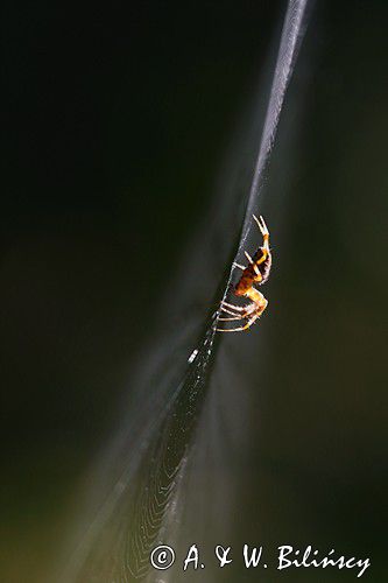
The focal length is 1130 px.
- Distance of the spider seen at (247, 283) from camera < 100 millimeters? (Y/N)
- N.
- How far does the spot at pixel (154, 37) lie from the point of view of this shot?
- Around 198 millimeters.
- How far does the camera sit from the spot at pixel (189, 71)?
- Around 204 millimeters.
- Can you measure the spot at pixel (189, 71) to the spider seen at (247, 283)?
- Around 40 millimeters.
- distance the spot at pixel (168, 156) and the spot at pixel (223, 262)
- Around 26 millimeters.
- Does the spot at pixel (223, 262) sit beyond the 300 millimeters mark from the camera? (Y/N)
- N.
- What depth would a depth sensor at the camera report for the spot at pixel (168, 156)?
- Around 200 millimeters.
